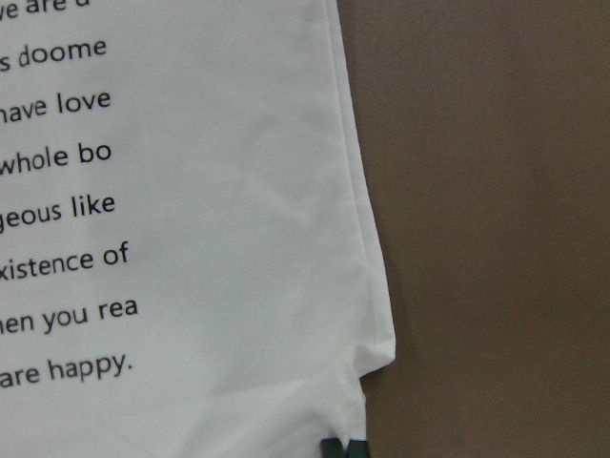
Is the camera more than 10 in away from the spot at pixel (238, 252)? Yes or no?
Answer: no
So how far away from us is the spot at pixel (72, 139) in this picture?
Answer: The depth is 7.4 in.
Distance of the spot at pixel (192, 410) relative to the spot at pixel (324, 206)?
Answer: Best guess: 4.0 in.
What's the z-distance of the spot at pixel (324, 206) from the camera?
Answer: Its depth is about 7.3 in.
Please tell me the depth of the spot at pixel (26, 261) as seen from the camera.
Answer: It's 7.4 in away.
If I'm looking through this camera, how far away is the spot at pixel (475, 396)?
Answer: That's 7.3 in.
